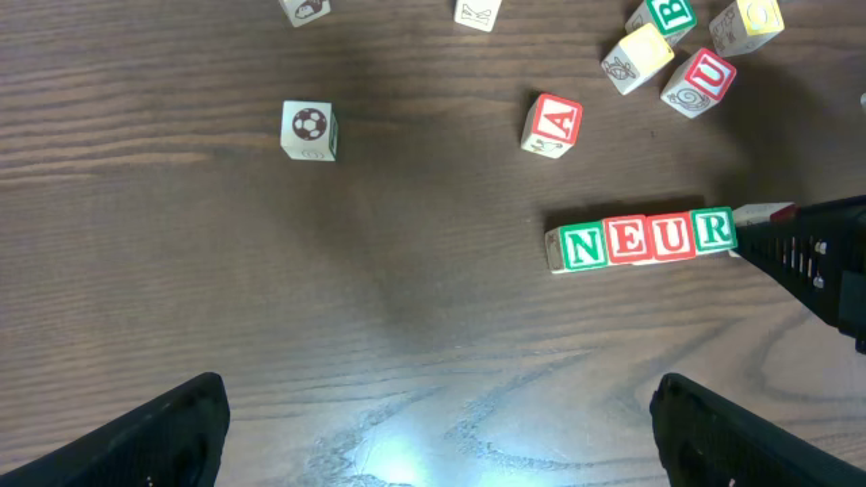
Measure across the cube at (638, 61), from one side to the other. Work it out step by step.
True size ≈ 3.2 cm
Edge pixels: (622, 38), (650, 77)
Apparent size = √((650 - 622)² + (77 - 38)²) = 48 px
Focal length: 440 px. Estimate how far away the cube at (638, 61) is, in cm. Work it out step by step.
Depth = focal length × true size / apparent size = 440 × 3.2 / 48 = 29.3 cm
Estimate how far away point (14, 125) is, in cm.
29.3
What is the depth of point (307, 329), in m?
0.294
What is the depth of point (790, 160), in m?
0.339
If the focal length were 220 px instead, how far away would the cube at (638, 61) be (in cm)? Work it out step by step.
Depth = focal length × true size / apparent size = 220 × 3.2 / 48 = 14.7 cm
